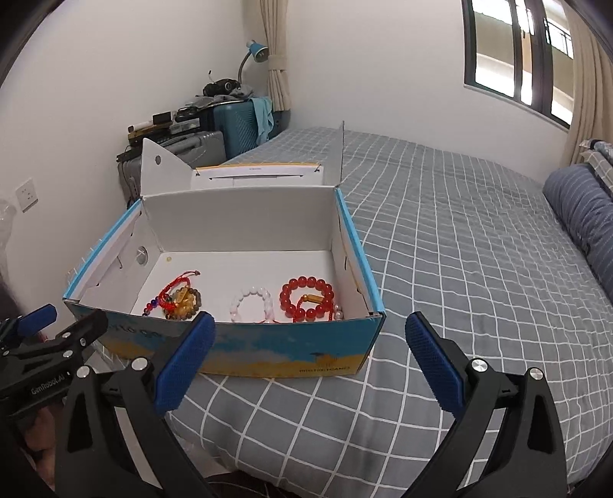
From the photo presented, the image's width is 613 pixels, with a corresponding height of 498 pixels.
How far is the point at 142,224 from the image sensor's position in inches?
12.77

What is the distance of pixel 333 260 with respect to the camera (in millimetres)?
387

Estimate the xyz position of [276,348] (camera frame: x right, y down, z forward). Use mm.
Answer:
(-31, 82, 184)

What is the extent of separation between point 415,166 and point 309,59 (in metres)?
0.86

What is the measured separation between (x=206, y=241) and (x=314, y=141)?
89.6 centimetres

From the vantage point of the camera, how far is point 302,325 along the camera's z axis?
163mm

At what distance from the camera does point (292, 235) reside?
15.25 inches

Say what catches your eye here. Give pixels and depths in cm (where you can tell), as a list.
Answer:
- red bead bracelet (307, 299)
- grey checked cover (460, 268): 38.0 cm
- dark blue pillow (586, 215)
- pale pink bead bracelet (253, 305)
- open cardboard box (268, 353): 18.9 cm

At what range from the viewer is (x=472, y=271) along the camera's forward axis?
1.225ft

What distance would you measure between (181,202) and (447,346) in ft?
1.27

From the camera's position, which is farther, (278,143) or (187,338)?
(278,143)

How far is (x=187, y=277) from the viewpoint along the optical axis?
1.090ft

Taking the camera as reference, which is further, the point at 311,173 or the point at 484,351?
the point at 311,173

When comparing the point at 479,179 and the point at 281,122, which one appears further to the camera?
the point at 281,122

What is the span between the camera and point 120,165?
659mm

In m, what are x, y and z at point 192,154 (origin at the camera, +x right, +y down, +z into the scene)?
(-0.479, -0.374, 0.794)

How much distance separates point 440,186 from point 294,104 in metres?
0.97

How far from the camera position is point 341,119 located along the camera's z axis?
3.822ft
